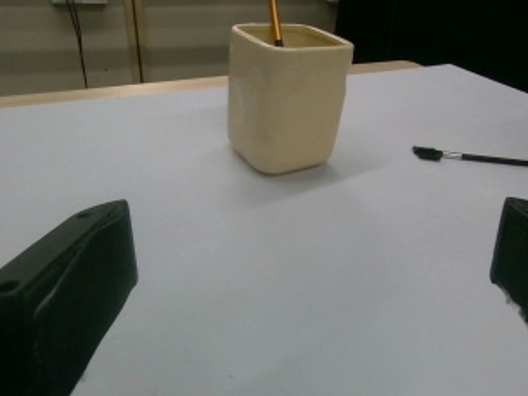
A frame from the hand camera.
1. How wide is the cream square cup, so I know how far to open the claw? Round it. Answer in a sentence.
The real width of the cream square cup is roughly 10 centimeters.
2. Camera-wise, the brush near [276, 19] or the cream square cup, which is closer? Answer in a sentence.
Of the cream square cup and the brush near [276, 19], the one nearer the lens is the cream square cup.
